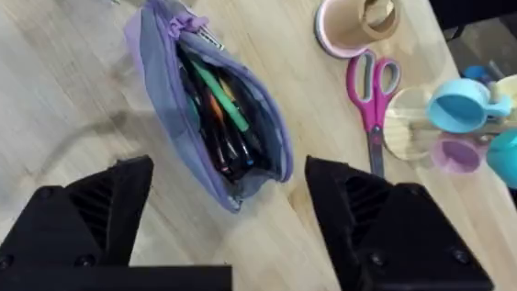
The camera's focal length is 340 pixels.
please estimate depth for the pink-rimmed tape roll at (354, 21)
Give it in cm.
35.4
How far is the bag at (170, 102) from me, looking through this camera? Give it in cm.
27.9
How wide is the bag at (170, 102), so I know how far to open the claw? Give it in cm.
9.3
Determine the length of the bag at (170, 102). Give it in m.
0.210
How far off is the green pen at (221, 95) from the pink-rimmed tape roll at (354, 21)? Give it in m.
0.161
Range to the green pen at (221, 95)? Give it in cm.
33.6
